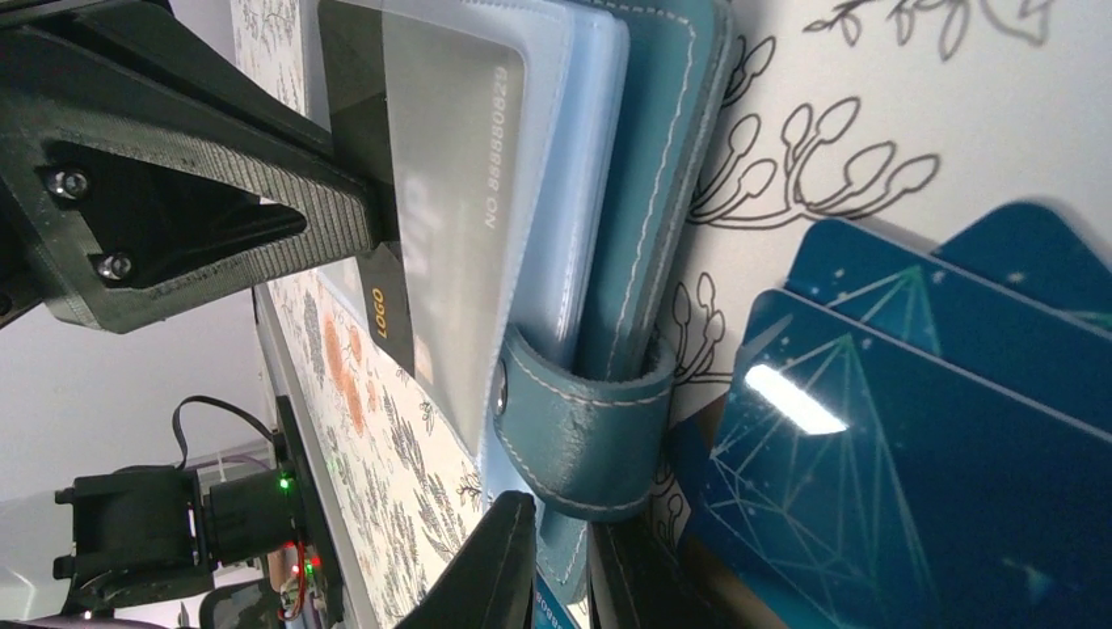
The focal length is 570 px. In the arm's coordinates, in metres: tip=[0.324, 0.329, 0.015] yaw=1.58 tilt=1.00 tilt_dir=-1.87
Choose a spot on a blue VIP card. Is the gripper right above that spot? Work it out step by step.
Blue VIP card: pixel (905, 505)
Where the gripper would land: (569, 519)
Offset right in the image ≈ 0.050 m
Offset up in the image ≈ 0.024 m
Image right, in the arm's axes = (cos(yaw), sin(yaw)) = (cos(1.58), sin(1.58)) = (-0.009, 1.000)
Image up, in the arm's axes = (-sin(yaw), cos(yaw)) = (-1.000, -0.009)
Move = offset right × image right + offset up × image up = 0.050 × (-0.009, 1.000) + 0.024 × (-1.000, -0.009) = (-0.024, 0.050) m
Target = tip + move = (0.324, 0.329) + (-0.024, 0.050) = (0.300, 0.379) m
Distance to move = √((-0.024)² + 0.050²) = 0.055 m
Lined up (within 0.02 m)? 0.055 ≥ 0.02, so no
